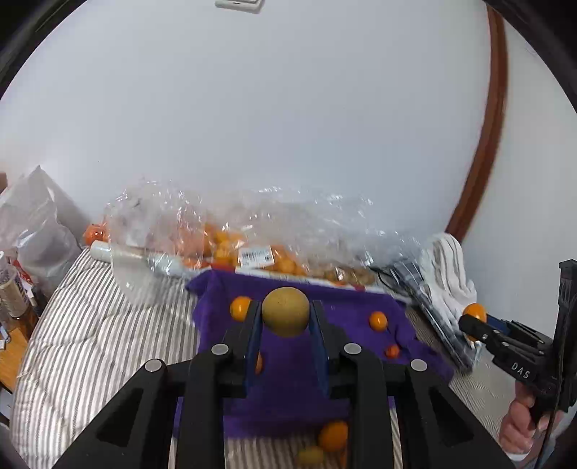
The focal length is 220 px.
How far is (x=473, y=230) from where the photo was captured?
0.540 m

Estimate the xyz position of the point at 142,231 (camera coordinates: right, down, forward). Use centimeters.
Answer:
(-21.5, -2.8, 28.5)

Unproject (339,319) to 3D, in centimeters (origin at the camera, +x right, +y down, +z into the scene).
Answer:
(8.9, 11.2, 34.2)

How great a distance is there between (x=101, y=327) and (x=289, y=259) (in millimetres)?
318

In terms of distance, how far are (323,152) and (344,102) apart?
11.6 cm

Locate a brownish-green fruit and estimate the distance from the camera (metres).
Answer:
(286, 316), 0.109 metres

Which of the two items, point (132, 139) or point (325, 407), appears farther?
point (132, 139)

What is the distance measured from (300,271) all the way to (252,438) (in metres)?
0.283

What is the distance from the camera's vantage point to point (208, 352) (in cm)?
7.4

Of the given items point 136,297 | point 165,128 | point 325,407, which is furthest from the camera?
point 165,128

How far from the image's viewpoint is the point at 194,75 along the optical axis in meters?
0.275

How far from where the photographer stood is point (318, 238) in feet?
1.391

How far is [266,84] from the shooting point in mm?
315

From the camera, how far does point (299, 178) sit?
0.423 meters

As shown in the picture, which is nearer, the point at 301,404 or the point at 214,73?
the point at 301,404

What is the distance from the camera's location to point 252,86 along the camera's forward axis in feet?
1.022

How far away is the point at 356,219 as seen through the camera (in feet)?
1.386

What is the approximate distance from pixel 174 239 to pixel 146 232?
0.155 feet
